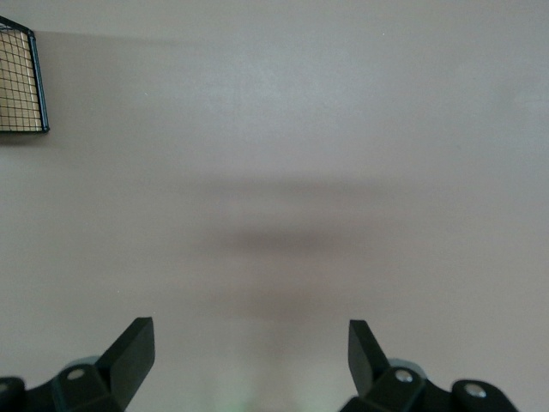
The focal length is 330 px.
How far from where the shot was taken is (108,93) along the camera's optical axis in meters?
0.541

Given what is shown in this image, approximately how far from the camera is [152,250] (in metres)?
0.604

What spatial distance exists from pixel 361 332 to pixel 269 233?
46.3 centimetres

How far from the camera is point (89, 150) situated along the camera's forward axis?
56.3 centimetres

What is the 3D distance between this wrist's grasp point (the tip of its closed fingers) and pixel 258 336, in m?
0.516

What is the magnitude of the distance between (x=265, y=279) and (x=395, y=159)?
313mm

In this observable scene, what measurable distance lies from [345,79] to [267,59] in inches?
5.07

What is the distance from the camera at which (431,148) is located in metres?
0.556

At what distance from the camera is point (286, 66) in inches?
20.80

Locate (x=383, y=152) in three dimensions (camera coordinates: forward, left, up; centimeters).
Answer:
(55.8, -17.9, 9.3)

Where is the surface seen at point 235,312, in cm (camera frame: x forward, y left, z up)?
(63.2, 7.9, -20.1)

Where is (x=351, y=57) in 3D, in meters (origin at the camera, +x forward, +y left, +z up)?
(0.524, -0.118, 0.237)

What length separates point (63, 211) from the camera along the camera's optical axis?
1.933 feet

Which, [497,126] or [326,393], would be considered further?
[326,393]

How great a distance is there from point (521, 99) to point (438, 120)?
0.135 meters

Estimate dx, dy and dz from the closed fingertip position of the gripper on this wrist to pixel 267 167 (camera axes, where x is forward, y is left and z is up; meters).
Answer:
(0.403, 0.005, 0.127)

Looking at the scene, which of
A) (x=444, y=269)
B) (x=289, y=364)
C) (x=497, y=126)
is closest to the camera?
(x=497, y=126)

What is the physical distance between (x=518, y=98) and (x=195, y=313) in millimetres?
676

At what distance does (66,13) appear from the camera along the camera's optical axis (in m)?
0.513

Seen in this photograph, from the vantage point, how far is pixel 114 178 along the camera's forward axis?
1.884 feet

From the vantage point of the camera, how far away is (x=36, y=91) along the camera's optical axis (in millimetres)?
531

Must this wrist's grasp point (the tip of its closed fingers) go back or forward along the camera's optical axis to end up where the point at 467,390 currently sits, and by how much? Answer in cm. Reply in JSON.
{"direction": "back", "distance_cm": 6.8}

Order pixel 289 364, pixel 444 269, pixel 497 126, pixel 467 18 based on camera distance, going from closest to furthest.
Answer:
pixel 467 18, pixel 497 126, pixel 444 269, pixel 289 364

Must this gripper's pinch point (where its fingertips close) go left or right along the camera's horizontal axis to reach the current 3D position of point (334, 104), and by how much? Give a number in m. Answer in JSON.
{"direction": "right", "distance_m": 0.105}

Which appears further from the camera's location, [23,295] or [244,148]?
[23,295]

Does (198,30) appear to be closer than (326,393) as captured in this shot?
Yes

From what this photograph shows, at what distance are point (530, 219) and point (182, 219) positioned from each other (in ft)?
2.028
